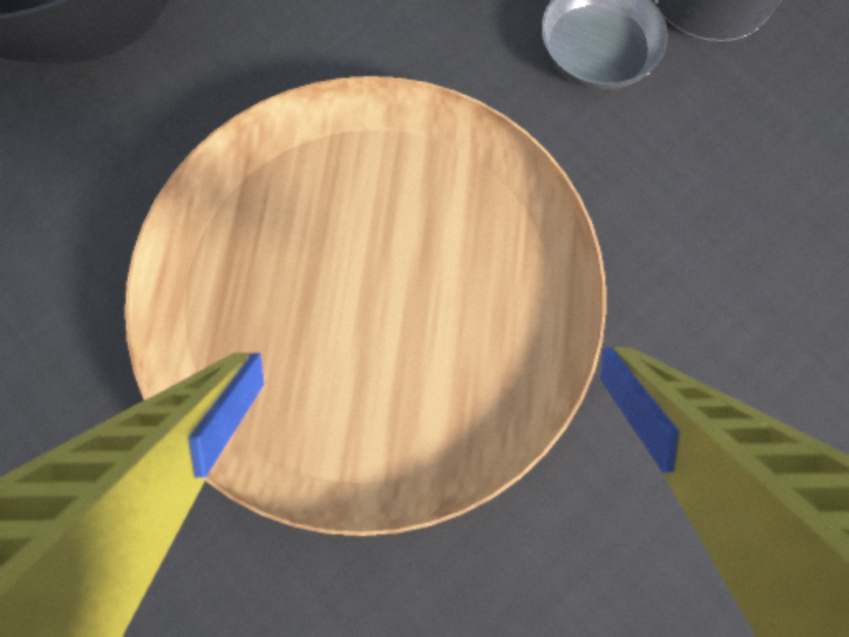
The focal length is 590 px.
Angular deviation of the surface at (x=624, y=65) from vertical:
90°
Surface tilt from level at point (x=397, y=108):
28°
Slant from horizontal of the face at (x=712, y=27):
90°
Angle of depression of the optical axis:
75°
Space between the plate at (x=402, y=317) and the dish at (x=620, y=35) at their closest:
3.5 cm
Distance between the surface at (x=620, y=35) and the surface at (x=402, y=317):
15.2 cm
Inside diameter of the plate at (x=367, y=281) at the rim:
16.2 cm
